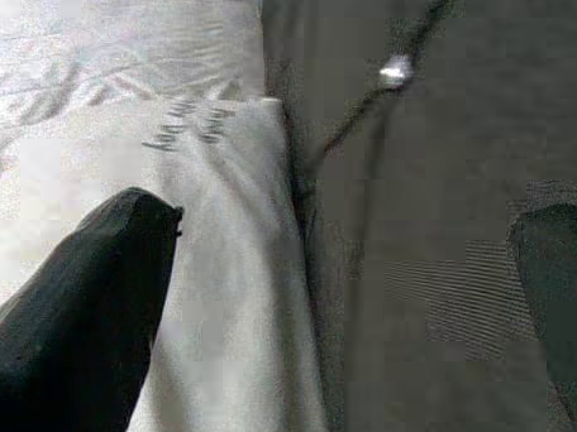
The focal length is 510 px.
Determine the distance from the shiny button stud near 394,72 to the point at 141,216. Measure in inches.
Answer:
7.0
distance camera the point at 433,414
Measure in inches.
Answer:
6.7
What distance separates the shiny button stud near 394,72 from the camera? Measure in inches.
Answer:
9.2
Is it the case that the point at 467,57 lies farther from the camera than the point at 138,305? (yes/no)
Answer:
yes
